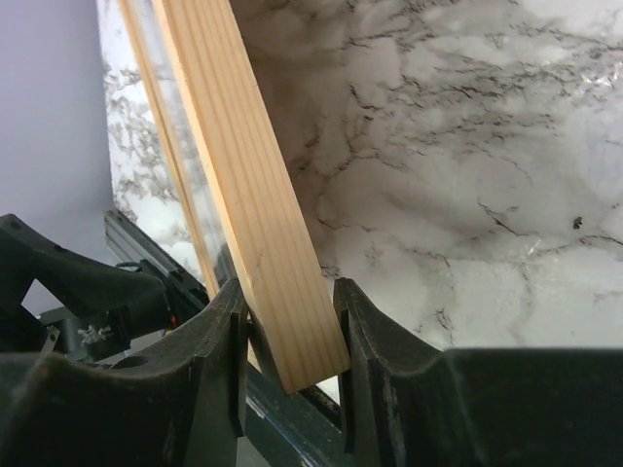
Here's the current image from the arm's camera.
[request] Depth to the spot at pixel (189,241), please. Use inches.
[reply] 18.6 in, roughly.
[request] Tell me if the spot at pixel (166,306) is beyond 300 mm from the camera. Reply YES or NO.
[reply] YES.
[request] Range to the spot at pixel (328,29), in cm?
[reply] The depth is 25.2 cm.
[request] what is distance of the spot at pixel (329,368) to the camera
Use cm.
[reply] 11.0 cm, roughly.
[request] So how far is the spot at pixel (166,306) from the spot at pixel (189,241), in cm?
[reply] Estimated: 11.6 cm.
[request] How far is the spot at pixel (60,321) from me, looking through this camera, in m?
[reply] The camera is 0.440 m from the spot at pixel (60,321).
